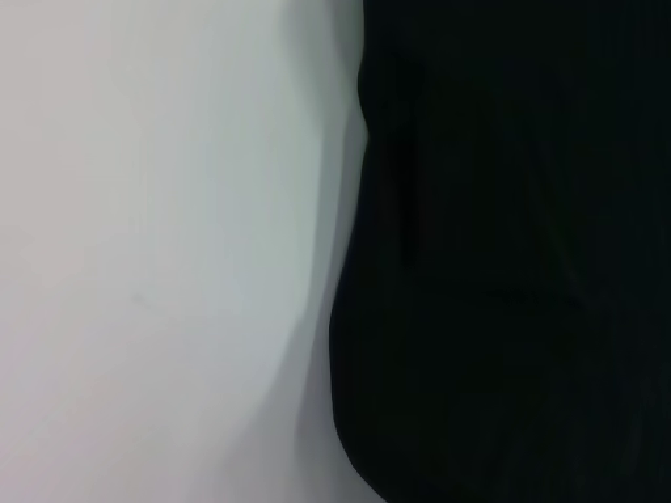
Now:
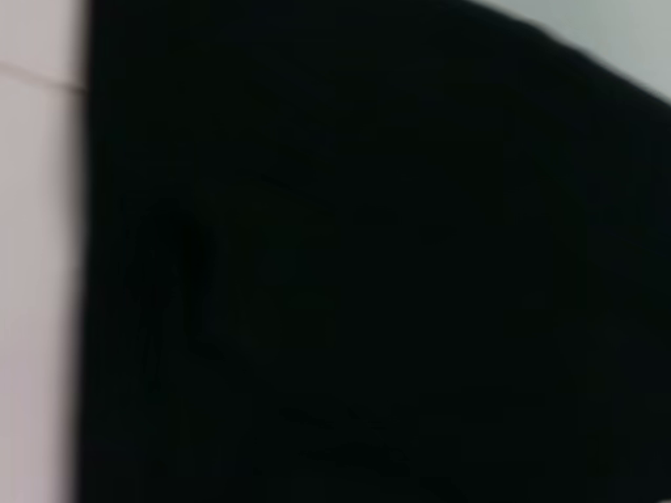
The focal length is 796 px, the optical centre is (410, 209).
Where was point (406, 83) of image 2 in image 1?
out of view
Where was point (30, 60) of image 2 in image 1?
out of view
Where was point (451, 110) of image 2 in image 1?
out of view
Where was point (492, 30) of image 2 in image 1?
out of view
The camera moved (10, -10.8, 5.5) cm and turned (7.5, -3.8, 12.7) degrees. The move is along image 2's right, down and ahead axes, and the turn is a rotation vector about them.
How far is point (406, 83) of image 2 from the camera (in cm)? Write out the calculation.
In image 1: out of view, so can't triangulate
Depth by eye ≈ 42.5 cm
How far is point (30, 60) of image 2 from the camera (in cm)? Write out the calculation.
In image 1: out of view, so can't triangulate
Depth by eye ≈ 29.3 cm
